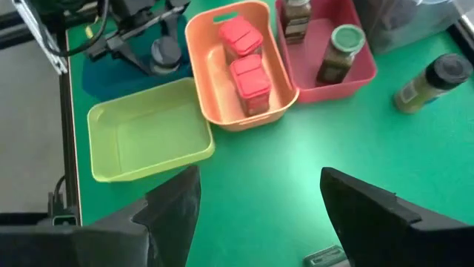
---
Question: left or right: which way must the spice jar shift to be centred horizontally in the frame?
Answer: left

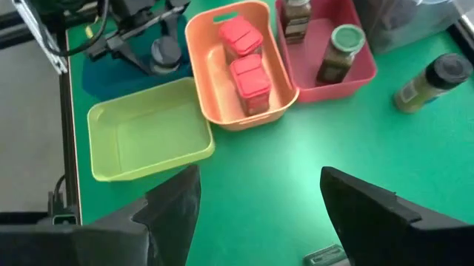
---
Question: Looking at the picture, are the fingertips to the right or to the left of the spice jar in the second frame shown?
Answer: left

